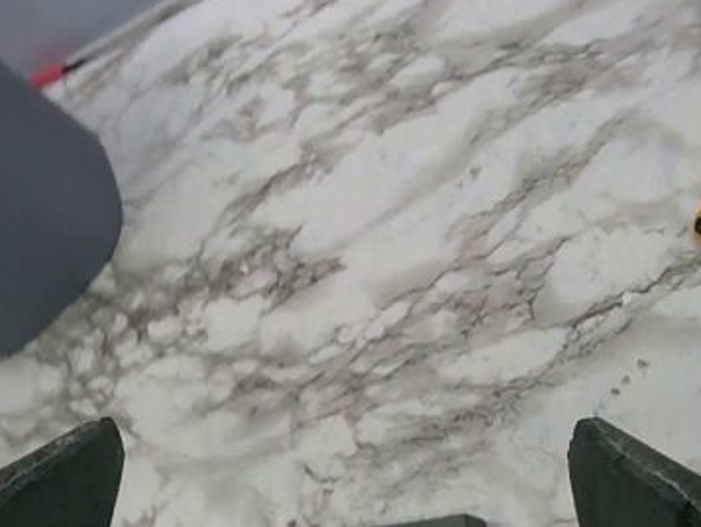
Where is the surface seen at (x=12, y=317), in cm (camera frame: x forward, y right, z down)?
(65.5, -28.6, 4.6)

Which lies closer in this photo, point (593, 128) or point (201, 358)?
point (593, 128)

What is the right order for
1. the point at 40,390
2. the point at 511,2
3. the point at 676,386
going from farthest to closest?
the point at 40,390 → the point at 511,2 → the point at 676,386

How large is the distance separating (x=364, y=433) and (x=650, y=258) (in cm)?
18.9

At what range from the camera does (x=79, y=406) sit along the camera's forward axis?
0.61m

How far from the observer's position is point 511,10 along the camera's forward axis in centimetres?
52.6

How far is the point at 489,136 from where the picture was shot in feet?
1.61

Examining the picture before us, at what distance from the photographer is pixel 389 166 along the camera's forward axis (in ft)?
1.74

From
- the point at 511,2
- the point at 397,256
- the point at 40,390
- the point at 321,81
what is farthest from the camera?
the point at 40,390

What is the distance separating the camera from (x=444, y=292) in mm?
463

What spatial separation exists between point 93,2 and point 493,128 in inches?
19.94

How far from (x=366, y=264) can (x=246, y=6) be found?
316 mm

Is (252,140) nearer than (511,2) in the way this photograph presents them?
No

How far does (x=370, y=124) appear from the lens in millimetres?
556

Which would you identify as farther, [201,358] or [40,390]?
[40,390]

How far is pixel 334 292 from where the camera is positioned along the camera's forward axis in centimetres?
51.1

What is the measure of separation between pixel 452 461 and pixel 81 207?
15.39 inches

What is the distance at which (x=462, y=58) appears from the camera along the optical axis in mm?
533

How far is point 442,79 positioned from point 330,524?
0.30m

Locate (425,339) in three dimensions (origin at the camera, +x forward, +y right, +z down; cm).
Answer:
(45.7, 4.5, 4.5)

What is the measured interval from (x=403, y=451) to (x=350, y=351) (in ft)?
0.26

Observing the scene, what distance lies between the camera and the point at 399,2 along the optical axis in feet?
1.94

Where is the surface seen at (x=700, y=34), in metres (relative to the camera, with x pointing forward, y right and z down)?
(0.438, 0.196, -0.128)
